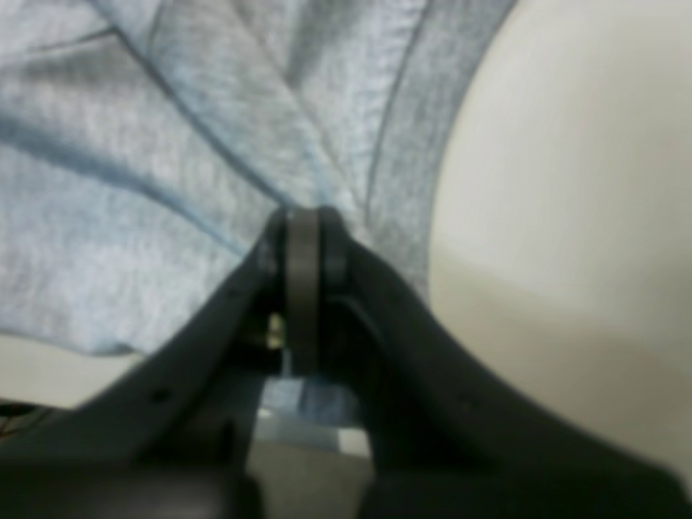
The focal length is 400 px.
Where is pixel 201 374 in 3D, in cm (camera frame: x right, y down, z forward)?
(-2.3, 1.8, 6.1)

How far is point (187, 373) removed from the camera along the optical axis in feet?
0.201

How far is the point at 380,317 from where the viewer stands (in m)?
0.077

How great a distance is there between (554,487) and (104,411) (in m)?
0.056

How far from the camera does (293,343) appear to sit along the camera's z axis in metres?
0.095

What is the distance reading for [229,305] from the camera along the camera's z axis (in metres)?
0.080

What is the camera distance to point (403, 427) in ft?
0.228

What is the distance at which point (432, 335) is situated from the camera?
7.3 cm

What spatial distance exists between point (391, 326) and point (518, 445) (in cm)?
2.8

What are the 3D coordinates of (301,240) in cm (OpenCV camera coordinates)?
(-1.1, -0.5, 9.4)

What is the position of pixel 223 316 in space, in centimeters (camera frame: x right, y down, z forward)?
(-2.4, 1.1, 7.6)

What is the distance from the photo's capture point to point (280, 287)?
9.3cm

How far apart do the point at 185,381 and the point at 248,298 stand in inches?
0.99

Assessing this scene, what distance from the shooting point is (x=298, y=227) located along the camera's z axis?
0.320 feet

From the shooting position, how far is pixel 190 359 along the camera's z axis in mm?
64
